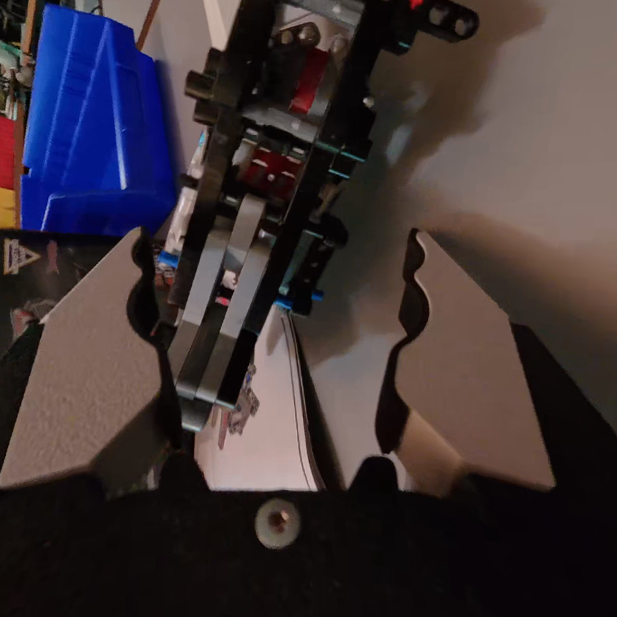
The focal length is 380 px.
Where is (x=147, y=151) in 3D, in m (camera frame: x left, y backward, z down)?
(0.144, -0.308, -0.141)

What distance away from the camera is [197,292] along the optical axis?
136 mm

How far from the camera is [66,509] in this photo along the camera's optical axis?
0.184 feet

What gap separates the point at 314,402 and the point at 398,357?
130mm

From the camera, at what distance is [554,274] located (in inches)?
4.79

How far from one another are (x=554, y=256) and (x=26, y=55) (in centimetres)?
355.5

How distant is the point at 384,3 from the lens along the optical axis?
0.096 meters

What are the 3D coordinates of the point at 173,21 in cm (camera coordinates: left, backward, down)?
(13.4, -33.1, -28.6)

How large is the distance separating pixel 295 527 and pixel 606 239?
0.115 m

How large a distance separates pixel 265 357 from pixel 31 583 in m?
0.186

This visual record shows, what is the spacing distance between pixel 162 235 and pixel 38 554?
346 millimetres

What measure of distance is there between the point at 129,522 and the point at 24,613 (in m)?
0.013

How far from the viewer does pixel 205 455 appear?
269mm

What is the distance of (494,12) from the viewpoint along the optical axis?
12.6cm

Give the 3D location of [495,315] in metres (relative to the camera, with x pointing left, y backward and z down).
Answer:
(-0.045, -0.095, 0.001)

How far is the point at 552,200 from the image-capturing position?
0.120 metres

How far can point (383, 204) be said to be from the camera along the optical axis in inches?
6.55

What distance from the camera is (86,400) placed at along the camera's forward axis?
2.75 inches
